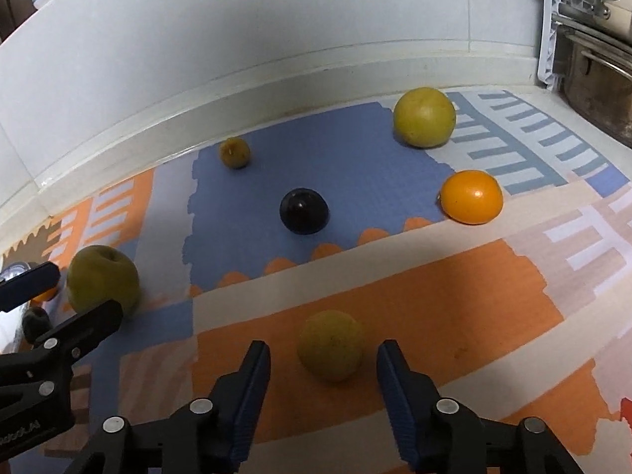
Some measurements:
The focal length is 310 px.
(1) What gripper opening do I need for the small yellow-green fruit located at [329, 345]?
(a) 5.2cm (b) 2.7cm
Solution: (b) 2.7cm
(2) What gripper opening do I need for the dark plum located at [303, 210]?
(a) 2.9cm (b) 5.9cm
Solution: (a) 2.9cm
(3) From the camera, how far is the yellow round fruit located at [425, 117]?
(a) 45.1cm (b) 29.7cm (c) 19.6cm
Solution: (c) 19.6cm
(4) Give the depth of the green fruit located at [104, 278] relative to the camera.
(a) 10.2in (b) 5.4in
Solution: (b) 5.4in
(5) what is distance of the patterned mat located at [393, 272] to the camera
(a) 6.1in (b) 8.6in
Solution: (a) 6.1in
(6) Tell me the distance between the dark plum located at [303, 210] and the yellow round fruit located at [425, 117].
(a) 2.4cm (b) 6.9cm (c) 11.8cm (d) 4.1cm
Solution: (c) 11.8cm
